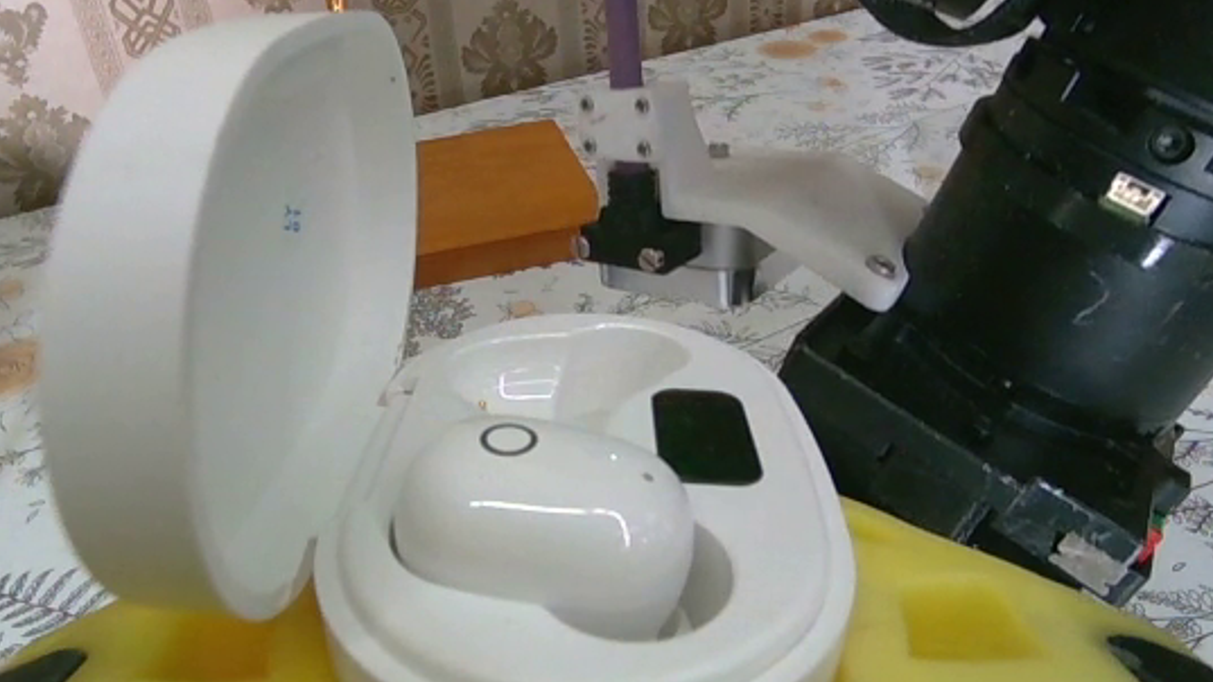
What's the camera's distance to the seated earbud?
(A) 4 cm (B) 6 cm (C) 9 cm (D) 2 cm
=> B
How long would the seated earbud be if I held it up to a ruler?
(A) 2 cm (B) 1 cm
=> A
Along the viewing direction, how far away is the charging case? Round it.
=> 4 cm
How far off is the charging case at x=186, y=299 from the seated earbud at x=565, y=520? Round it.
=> 3 cm
